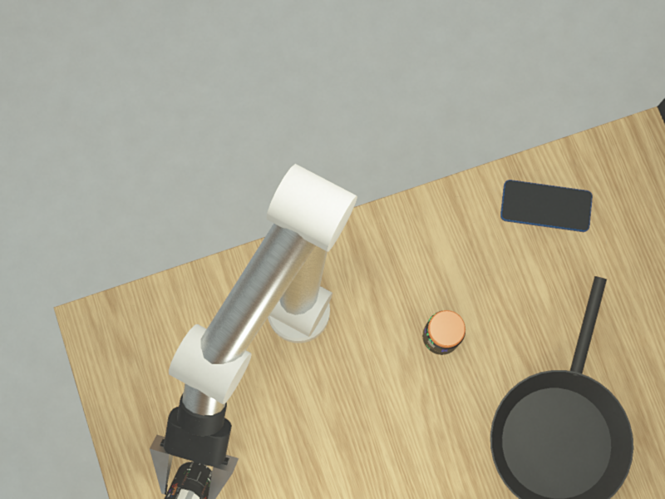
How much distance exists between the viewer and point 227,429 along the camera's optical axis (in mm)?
1595

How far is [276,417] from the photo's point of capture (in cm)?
182.9

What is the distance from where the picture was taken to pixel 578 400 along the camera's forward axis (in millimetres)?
1833

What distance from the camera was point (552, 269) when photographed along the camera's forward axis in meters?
1.888

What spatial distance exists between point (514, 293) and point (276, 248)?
62.8 cm

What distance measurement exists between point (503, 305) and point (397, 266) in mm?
198

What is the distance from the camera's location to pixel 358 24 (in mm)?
2852

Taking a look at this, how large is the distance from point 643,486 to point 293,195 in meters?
0.872

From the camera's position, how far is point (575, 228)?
1.896 m

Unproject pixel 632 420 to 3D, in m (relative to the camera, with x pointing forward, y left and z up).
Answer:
(1.830, -0.515, -0.293)

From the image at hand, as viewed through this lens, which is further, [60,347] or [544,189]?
[60,347]

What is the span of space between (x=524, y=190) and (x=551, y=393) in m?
0.363

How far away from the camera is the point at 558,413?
182.8cm

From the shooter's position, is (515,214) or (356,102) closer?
(515,214)

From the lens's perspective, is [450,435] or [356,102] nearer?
[450,435]

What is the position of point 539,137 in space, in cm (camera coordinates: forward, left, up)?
(278.4, -54.0, 29.2)

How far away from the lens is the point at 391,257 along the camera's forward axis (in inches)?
74.45
